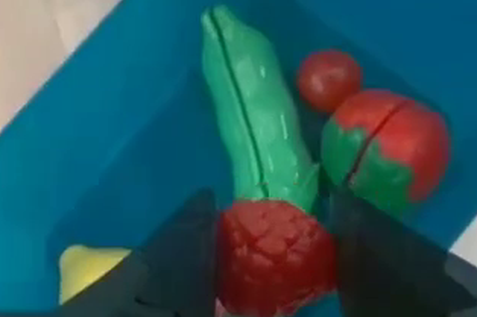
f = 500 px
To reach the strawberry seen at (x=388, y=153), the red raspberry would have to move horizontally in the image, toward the right.
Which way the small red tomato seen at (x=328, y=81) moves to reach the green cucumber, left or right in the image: left.
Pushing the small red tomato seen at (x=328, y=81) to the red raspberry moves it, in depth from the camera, closer
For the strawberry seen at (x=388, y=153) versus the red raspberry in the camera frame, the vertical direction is up.
